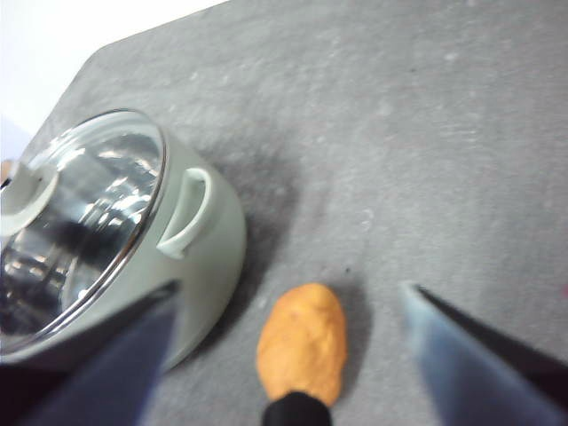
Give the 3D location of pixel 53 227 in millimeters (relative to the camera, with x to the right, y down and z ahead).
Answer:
(-255, 17, 432)

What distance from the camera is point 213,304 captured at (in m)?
0.353

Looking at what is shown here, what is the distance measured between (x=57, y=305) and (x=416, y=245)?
36.7 centimetres

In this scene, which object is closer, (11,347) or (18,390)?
(18,390)

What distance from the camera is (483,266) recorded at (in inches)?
11.85

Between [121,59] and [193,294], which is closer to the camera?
[193,294]

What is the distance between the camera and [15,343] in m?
0.295

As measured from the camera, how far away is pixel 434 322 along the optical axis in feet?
0.343

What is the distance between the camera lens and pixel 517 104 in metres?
0.358

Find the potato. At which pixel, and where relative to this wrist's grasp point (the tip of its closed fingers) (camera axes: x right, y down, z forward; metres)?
[303, 343], offset (0.009, 0.066, 0.147)

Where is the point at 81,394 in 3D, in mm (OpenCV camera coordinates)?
(-40, 35, 76)

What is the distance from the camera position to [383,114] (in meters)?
0.428

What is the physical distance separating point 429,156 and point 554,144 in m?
0.097

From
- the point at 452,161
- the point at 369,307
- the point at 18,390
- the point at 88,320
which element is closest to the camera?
the point at 18,390

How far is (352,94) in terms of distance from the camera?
468 millimetres

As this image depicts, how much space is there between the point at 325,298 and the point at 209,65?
511mm

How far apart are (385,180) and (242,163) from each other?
0.190 metres

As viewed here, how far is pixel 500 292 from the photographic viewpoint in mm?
287

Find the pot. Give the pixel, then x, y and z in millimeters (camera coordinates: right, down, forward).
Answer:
[212, 249], at (-68, 33, 344)
